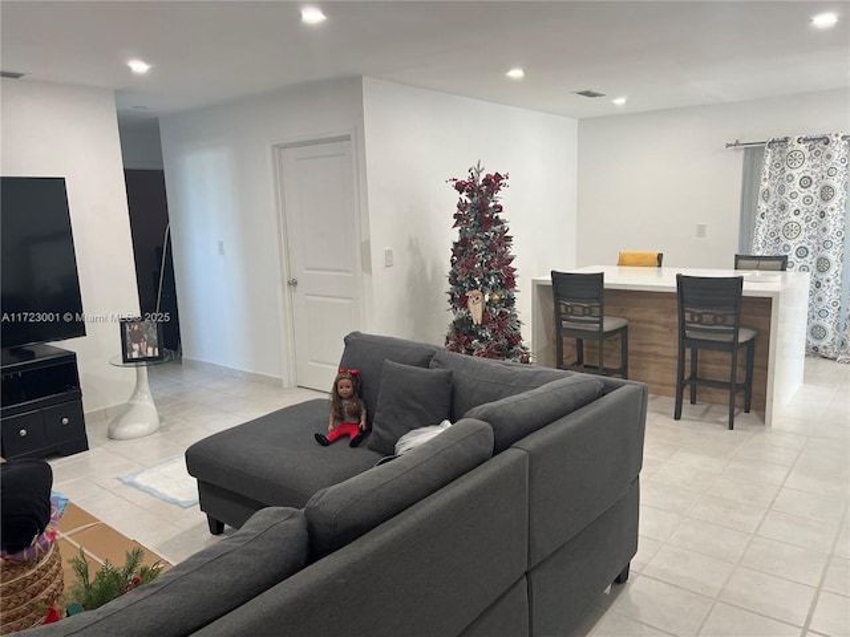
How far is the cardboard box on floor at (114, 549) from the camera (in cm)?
217.0
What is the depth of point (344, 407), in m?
2.932
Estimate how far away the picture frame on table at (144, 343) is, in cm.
441.0
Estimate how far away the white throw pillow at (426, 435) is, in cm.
250.8
